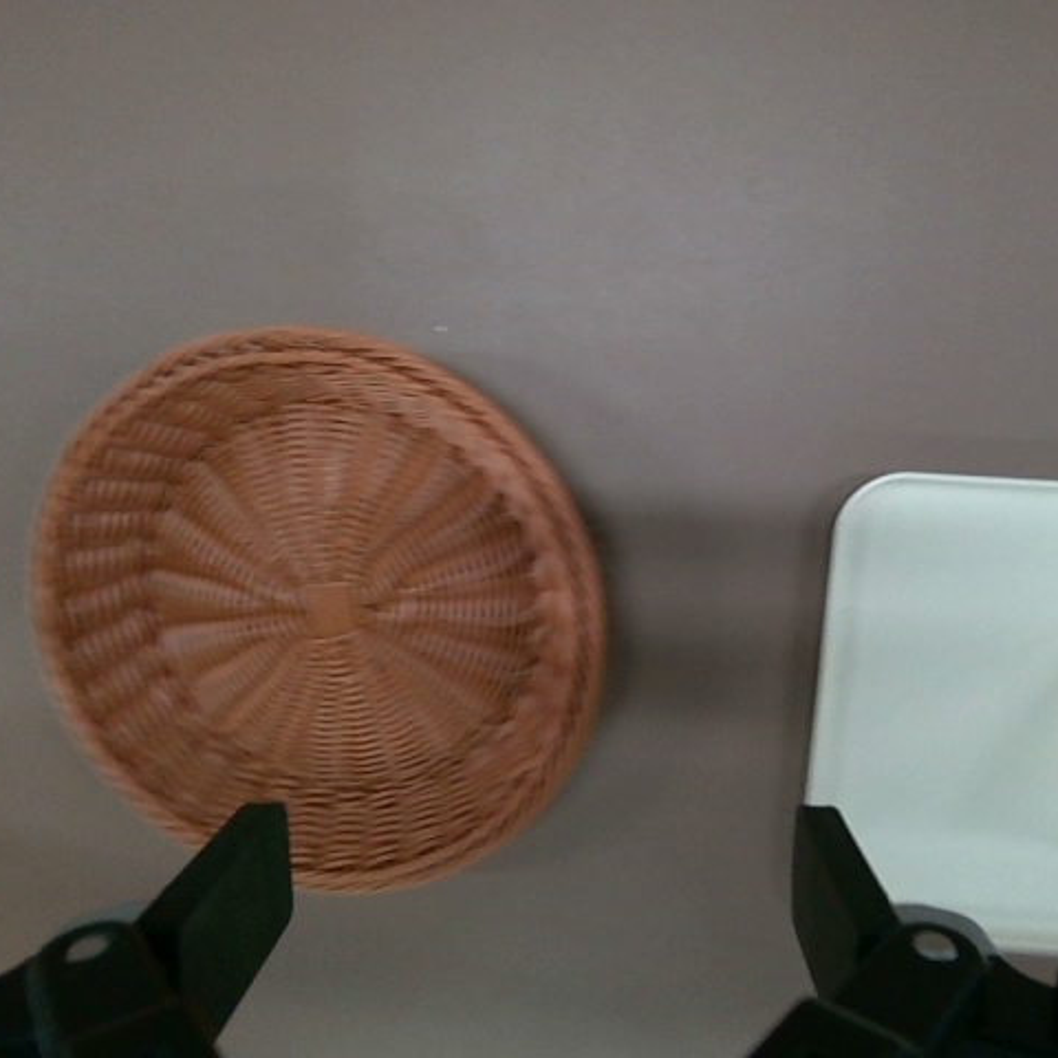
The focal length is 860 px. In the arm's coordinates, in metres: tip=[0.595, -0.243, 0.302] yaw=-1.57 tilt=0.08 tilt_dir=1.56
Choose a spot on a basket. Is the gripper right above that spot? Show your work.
Basket: at (320, 583)
Spot straight below the gripper: (630, 545)
Error right in the picture ≈ -0.169 m
Error up in the picture ≈ -0.019 m
Picture right, in the arm's axes = (cos(yaw), sin(yaw)) = (cos(-1.57), sin(-1.57)) = (0.001, -1.000)
Picture up, in the arm's axes = (-sin(yaw), cos(yaw)) = (1.000, 0.001)
Move = error right × picture right + error up × picture up = -0.169 × (0.001, -1.000) + (-0.019) × (1.000, 0.001) = (-0.019, 0.169) m
Goal = tip + move = (0.595, -0.243) + (-0.019, 0.169) = (0.576, -0.074) m
Distance to move = √((-0.019)² + 0.169²) = 0.170 m
Lined up (within 0.02 m)? 0.170 ≥ 0.02, so no
